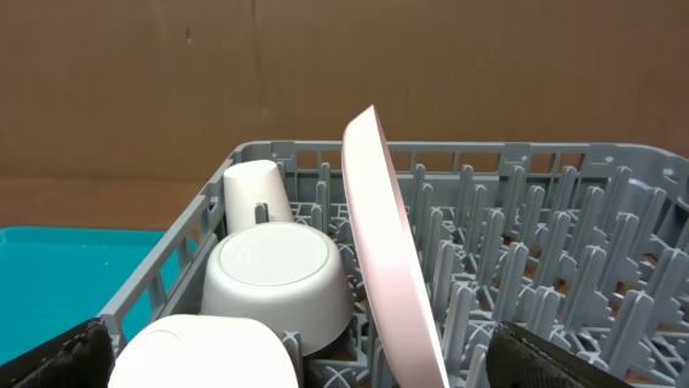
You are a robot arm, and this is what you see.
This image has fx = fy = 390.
sideways move to the teal tray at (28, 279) = left: 29.7 centimetres
end effector to the teal tray axial = 27.6 centimetres
